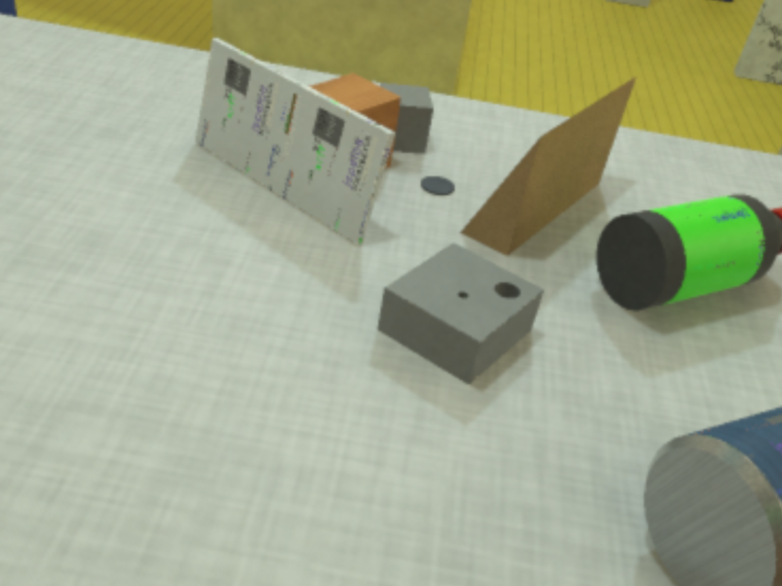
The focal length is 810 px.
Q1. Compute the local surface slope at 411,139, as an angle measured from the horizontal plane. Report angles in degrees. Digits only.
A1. 90

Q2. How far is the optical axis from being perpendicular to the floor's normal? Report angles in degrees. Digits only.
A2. 36

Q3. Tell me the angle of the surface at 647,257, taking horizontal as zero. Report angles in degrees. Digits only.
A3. 90

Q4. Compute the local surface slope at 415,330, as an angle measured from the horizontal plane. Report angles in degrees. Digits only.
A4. 90

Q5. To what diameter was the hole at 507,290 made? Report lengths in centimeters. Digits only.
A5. 1.5

